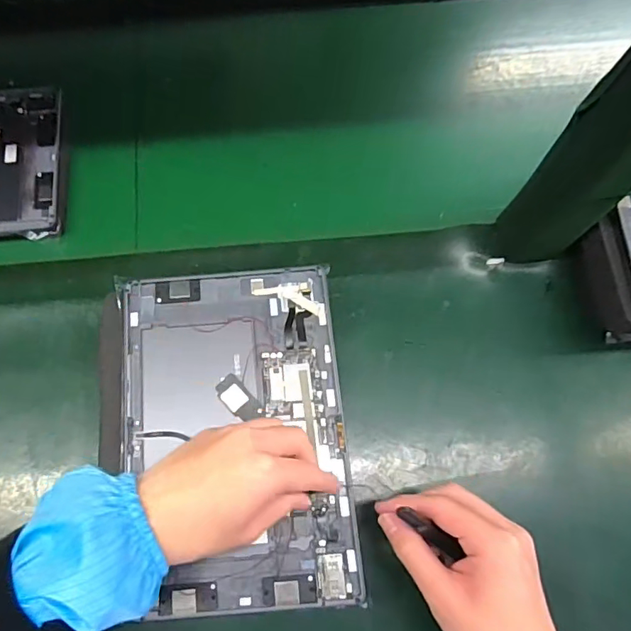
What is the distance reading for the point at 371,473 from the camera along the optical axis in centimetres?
38.6

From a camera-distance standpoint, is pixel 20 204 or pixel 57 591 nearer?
pixel 57 591

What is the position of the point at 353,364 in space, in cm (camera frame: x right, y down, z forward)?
(3.0, 4.2, 41.8)

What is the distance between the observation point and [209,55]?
29.91 inches

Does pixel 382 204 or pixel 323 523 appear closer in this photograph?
pixel 323 523

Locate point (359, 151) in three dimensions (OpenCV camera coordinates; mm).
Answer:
(43, -170, 534)

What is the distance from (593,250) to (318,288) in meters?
0.22

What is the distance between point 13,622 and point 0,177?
15.41 inches

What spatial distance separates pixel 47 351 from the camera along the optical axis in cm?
38.8

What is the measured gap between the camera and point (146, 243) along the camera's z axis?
453 mm

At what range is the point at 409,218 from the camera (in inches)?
19.29

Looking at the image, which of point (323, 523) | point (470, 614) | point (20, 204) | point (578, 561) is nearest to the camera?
point (470, 614)

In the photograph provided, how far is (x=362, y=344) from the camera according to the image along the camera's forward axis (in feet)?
1.40

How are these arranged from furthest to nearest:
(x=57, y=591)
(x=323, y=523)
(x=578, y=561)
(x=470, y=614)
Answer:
(x=578, y=561)
(x=323, y=523)
(x=470, y=614)
(x=57, y=591)

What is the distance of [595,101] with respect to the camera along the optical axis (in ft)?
1.10

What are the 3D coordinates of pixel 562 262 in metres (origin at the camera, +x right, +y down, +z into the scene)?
(0.213, -0.045, 0.463)

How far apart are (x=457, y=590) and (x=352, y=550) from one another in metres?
0.08

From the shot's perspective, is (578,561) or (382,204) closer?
(578,561)

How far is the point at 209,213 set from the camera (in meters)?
0.49

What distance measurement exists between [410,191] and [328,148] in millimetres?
102

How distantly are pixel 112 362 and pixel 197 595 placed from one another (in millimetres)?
183

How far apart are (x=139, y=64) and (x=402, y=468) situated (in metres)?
0.69

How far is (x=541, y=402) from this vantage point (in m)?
0.42
